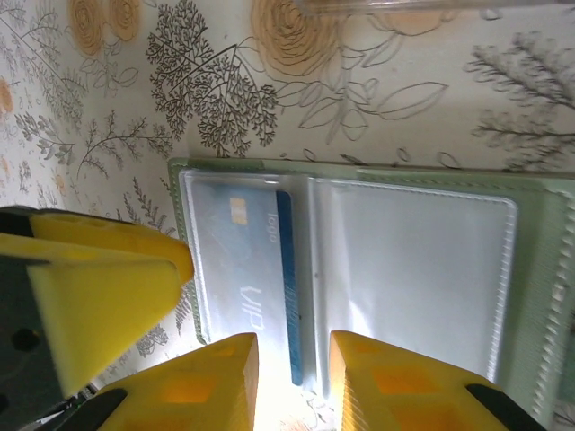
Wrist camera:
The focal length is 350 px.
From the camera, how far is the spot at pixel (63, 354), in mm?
86 mm

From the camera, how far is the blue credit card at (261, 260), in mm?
141 mm

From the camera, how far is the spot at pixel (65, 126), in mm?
249 mm

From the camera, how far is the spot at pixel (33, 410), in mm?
87 mm

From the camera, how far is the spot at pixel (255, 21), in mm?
126 mm

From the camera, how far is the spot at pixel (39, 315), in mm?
84 mm

